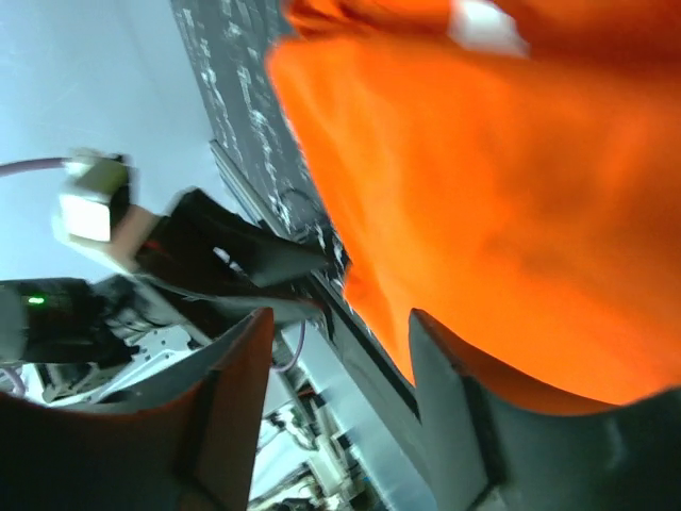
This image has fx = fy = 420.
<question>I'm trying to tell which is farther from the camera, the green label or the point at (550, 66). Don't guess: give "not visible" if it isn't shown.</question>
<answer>not visible</answer>
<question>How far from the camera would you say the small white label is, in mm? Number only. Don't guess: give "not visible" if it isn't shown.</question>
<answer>135</answer>
